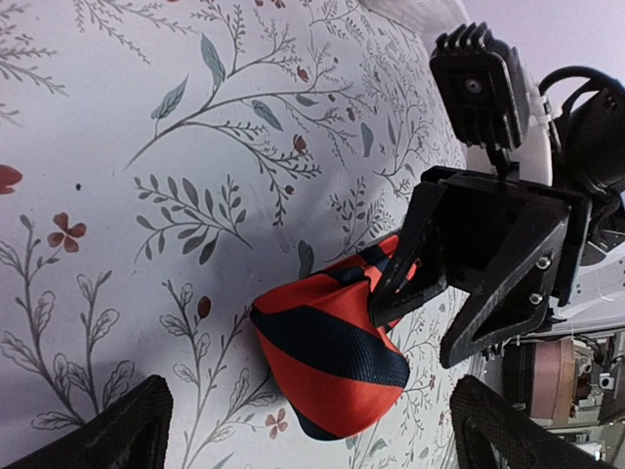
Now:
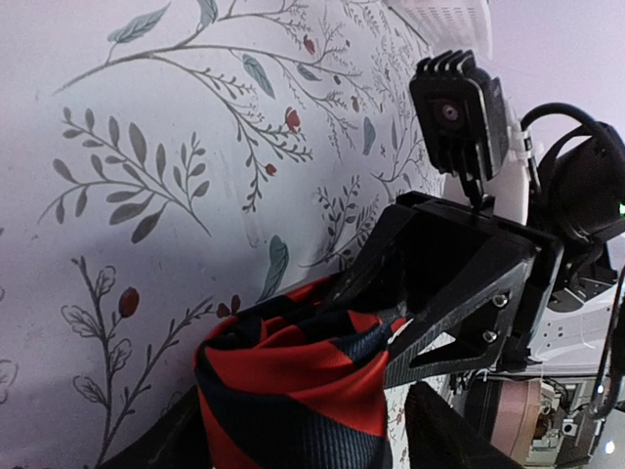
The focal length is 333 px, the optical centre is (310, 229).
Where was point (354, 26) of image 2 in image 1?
[340, 41]
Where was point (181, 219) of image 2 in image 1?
[230, 241]
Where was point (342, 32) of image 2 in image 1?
[329, 52]
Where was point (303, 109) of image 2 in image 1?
[307, 133]
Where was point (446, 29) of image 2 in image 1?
[427, 18]
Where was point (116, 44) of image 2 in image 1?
[158, 120]
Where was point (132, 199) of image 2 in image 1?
[195, 234]
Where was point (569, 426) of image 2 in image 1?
[606, 380]
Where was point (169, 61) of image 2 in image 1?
[198, 123]
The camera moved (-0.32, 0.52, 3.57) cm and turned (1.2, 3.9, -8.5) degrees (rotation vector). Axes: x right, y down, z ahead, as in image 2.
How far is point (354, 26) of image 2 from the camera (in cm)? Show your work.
In image 1: (340, 41)
Lens distortion: too large to triangulate
Depth ≈ 22.0 cm
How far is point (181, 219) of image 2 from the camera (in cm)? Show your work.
In image 1: (230, 241)
Lens distortion: too large to triangulate
Depth ≈ 9.4 cm
